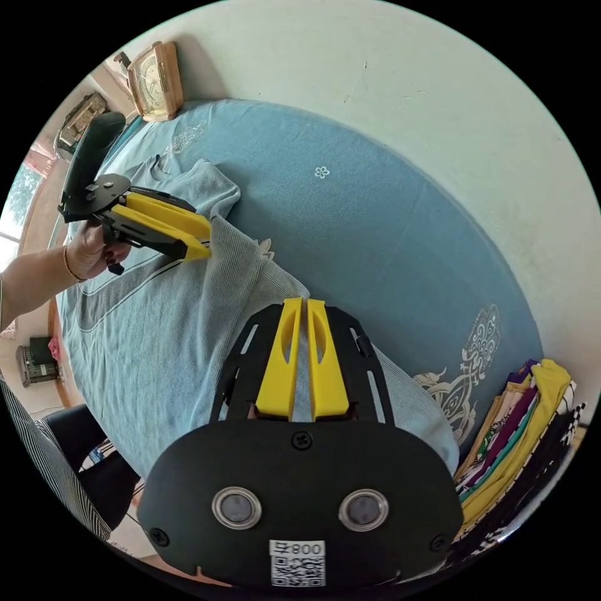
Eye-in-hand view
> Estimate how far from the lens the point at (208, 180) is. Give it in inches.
Close to 8.1 in.
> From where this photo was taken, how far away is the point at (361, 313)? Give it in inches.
8.1 in, roughly.
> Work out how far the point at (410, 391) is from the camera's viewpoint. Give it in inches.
I'd estimate 7.5 in.
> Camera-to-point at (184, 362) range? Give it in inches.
I'd estimate 8.4 in.
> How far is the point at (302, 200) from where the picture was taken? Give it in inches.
Roughly 8.4 in from the viewpoint.
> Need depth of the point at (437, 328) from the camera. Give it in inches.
Roughly 7.9 in from the viewpoint.
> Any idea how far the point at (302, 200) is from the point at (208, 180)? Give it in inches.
Around 5.9 in, point to point.
